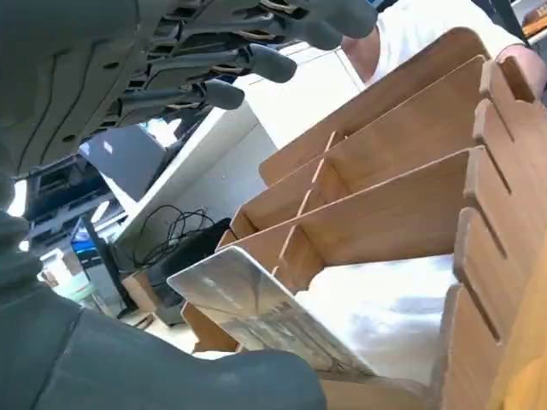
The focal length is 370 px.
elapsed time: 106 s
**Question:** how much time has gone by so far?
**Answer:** 106 seconds have gone by.

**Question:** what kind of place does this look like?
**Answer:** it looks like an indoor workspace or lab with desks, cables and ceiling lights.

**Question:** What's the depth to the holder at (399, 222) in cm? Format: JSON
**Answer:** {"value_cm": 16.2}

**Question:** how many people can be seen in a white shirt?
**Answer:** there's one person in a white shirt.

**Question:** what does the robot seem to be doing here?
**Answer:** handling a glossy card at a wooden organizer

